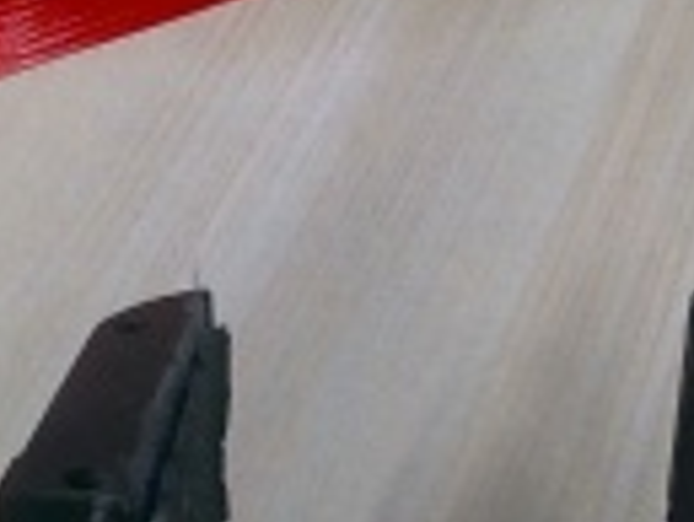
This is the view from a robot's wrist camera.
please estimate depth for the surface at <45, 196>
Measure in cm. approximately 15.8 cm
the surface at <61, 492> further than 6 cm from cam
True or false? true
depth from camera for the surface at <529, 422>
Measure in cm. approximately 14.0 cm
